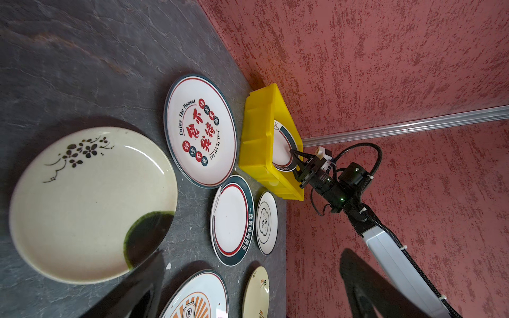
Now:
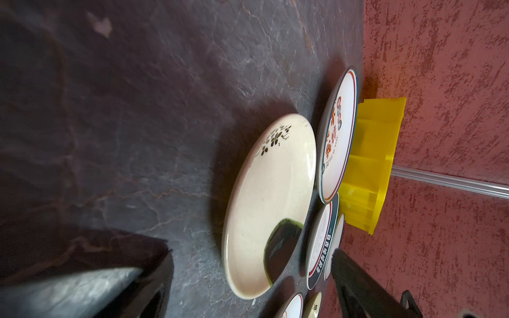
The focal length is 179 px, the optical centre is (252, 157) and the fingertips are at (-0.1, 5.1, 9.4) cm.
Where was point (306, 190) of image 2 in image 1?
[169, 183]
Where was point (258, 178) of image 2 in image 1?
[77, 186]
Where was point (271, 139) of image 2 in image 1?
[81, 152]
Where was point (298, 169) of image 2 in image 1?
[149, 169]
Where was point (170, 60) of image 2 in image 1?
out of view
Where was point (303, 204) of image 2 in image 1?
[170, 195]
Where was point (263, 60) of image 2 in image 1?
[43, 96]
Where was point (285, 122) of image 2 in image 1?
[87, 135]
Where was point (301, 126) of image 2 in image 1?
[119, 134]
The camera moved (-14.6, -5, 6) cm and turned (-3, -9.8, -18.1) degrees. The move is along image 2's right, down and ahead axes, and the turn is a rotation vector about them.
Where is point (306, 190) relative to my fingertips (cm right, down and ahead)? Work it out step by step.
In image 1: (169, 183)
Lens distortion: small
Corrected for the turn = (169, 183) rotated by (3, 9.8, 18.1) degrees = (201, 152)
Shift in x = 201 - 306 = -105 px
Pixels from centre = 201 - 252 = -51 px
Depth = (focal length × move right - pixels from centre × move ahead) / shift = (179 × (-14.6) - (-51) × 6) / (-105) = (-2613.4 - (-306)) / (-105) = -2307.4 / (-105) = 22.0 cm
Right of the camera ≈ 6.6 cm
Down from the camera ≈ 3.8 cm
From the fingertips = (right, down, depth) - fingertips = (6.6, 3.8, 22.0) - (-0.1, 5.1, 9.4) = (6.7, -1.3, 12.6) cm
Would closing now pinch that exact spot? no
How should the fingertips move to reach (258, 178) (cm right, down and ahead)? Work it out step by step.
In image 1: (77, 186)
Lens distortion: small
Corrected for the turn = (77, 186) rotated by (3, 9.8, 18.1) degrees = (129, 129)
Shift in x = 129 - 258 = -129 px
Pixels from centre = 129 - 252 = -123 px
Depth = (focal length × move right - pixels from centre × move ahead) / shift = (179 × (-14.6) - (-123) × 6) / (-129) = (-2613.4 - (-738)) / (-129) = -1875.4 / (-129) = 14.5 cm
Right of the camera = (x - centre x) × depth / focal length = (258 - 252) × 14.5 / 179 = 0.5 cm
Down from the camera = (y - centre y) × depth / focal length = (178 - 157) × 14.5 / 179 = 1.7 cm
From the fingertips = (right, down, depth) - fingertips = (0.5, 1.7, 14.5) - (-0.1, 5.1, 9.4) = (0.6, -3.4, 5.1) cm
Would closing now pinch that exact spot? no
